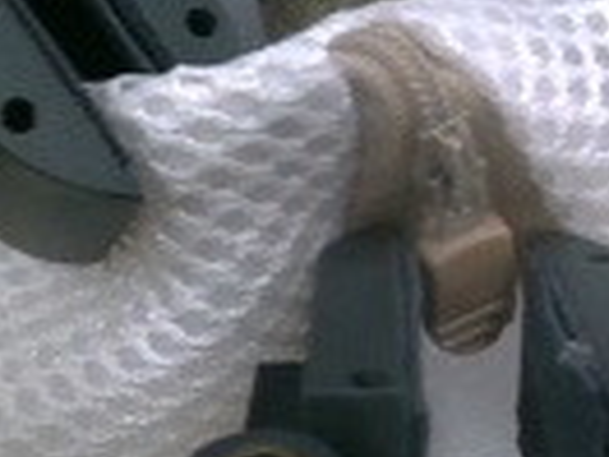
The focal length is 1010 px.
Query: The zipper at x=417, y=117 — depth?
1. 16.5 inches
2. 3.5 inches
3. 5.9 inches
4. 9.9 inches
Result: 2
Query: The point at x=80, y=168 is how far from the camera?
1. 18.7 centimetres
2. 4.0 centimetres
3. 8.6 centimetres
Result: 3
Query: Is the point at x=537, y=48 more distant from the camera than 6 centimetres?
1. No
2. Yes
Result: 2
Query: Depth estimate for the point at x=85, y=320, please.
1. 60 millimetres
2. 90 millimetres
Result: 2
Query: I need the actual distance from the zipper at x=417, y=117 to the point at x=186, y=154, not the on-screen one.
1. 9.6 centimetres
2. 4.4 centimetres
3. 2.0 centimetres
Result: 3
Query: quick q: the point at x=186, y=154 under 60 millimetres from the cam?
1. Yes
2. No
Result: 2
